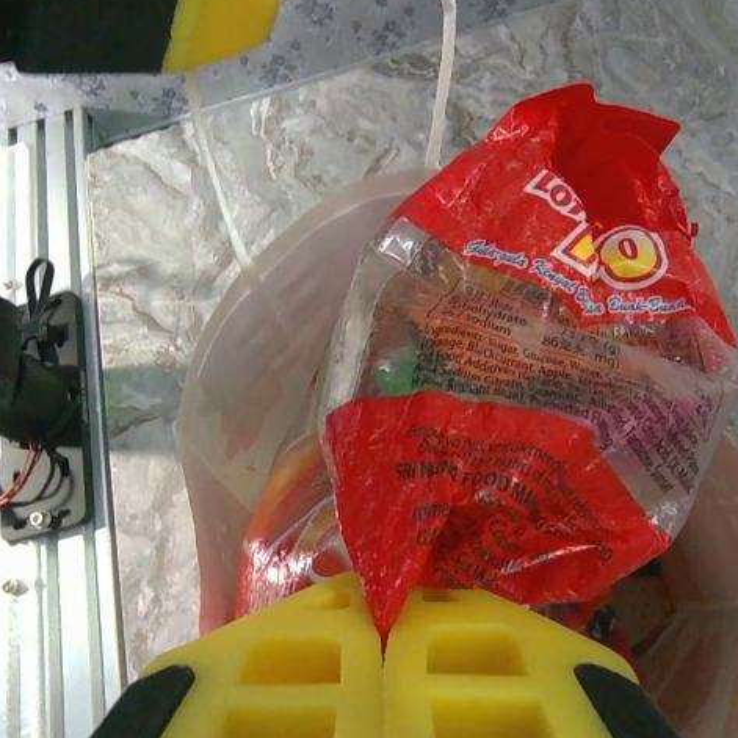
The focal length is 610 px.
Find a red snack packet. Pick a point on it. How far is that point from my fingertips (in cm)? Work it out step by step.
Where the fingertips would meet: pixel (383, 597), depth ~ 9.3 cm
Red snack packet: pixel (533, 381), depth ~ 9.2 cm
Ahead = object depth - fingertip depth = 9.2 - 9.3 = -0.1 cm
Right of the fingertips ~ 2.2 cm
Down from the fingertips ~ -3.3 cm
Distance = sqrt(ahead**2 + right**2 + down**2) = sqrt((-0.1)**2 + 2.2**2 + (-3.3)**2) = 4.0 cm
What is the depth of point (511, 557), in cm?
8.9
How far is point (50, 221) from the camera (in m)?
0.56
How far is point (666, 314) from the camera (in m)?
0.10
